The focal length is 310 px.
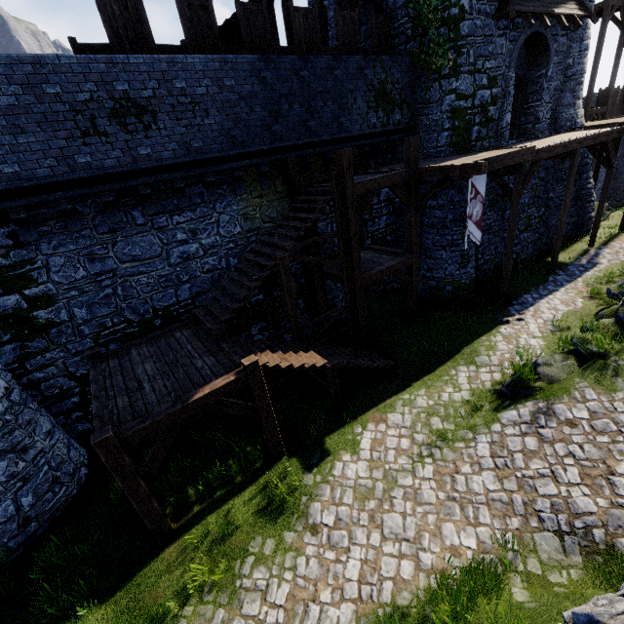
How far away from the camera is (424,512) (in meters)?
6.61

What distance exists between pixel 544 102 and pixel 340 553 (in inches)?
802

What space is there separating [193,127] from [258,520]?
10683 mm

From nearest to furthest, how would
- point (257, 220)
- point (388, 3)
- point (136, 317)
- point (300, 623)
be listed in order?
point (300, 623) < point (136, 317) < point (257, 220) < point (388, 3)

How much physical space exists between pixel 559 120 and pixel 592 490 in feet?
59.1

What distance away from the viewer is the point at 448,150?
13.4 metres

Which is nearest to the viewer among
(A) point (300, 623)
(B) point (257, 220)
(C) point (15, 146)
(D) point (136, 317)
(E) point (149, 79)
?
(A) point (300, 623)

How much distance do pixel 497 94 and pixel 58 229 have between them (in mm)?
17219

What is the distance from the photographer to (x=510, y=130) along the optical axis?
1620cm

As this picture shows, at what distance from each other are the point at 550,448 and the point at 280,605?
6422 millimetres

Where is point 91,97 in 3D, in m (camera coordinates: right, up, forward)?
(-5.50, 5.33, 7.77)

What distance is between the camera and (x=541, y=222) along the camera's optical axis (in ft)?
55.4

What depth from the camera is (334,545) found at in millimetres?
6402

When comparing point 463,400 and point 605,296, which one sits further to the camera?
point 605,296

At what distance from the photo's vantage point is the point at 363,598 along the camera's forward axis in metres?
5.54

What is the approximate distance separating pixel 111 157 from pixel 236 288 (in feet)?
15.5

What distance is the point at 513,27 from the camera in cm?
1266

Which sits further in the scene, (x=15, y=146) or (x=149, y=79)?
(x=149, y=79)

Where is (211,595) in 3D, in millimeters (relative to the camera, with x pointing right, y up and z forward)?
(-1984, -5567, 6133)

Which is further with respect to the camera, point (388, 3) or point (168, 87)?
point (388, 3)

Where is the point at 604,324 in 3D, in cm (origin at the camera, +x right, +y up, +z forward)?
(861, -36, 917)

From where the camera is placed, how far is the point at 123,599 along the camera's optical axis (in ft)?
20.4

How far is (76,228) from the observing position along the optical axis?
28.1ft
